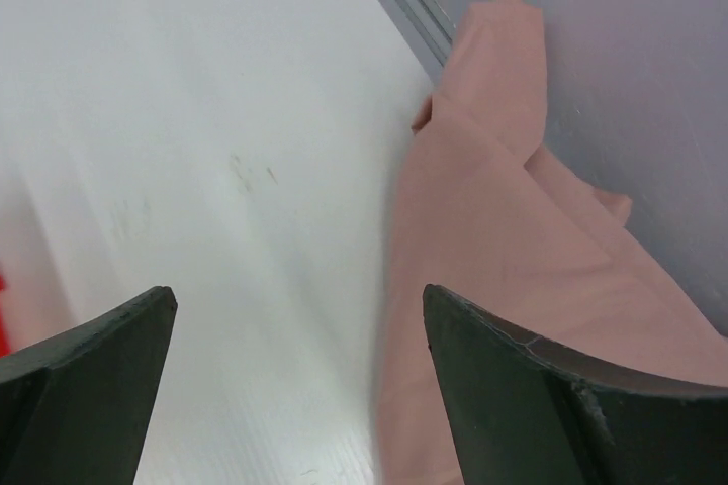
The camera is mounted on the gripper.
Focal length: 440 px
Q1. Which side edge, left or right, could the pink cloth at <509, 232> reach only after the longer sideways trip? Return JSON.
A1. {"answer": "left"}

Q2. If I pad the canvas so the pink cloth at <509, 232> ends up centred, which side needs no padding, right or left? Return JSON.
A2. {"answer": "left"}

